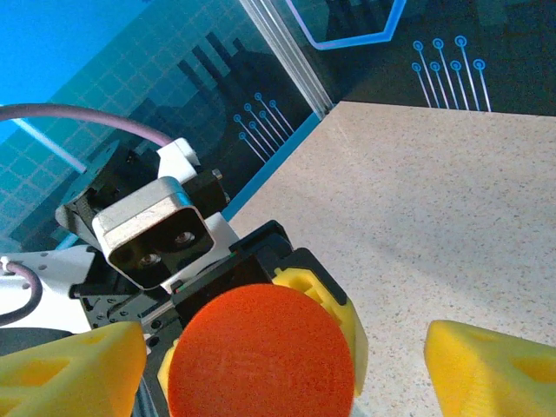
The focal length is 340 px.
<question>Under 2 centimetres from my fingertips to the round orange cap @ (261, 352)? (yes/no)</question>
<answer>Yes</answer>
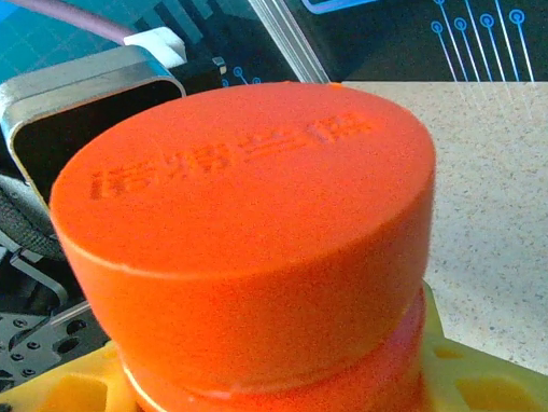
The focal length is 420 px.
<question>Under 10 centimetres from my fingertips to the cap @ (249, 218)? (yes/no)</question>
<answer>Yes</answer>
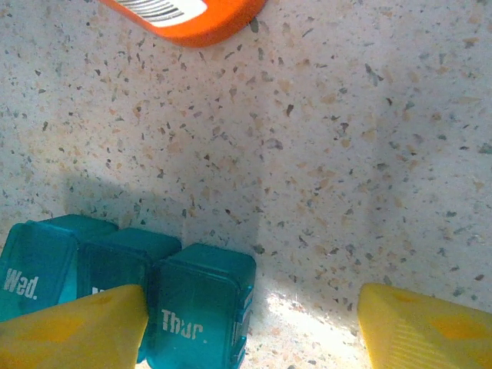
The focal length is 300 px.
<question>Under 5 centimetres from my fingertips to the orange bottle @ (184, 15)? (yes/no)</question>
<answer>No</answer>
